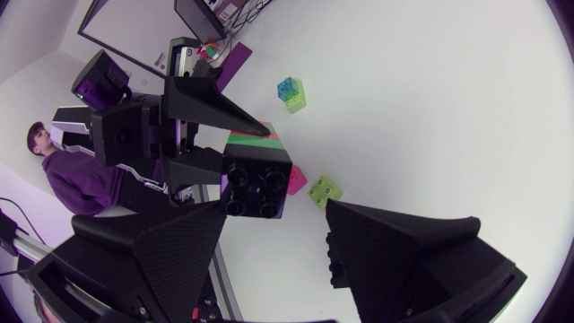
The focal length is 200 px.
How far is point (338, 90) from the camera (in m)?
0.306
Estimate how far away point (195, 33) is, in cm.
108.6
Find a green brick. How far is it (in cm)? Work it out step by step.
Location: (324, 191)
Edges: (314, 202), (334, 183)
Apparent size = sqrt((334 - 314)^2 + (202 - 183)^2) = 28 px
Physical size ≈ 3.2 cm
Depth = focal length * physical size / apparent size = 200 * 3.2 / 28 = 22.9 cm
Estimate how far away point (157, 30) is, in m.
1.733
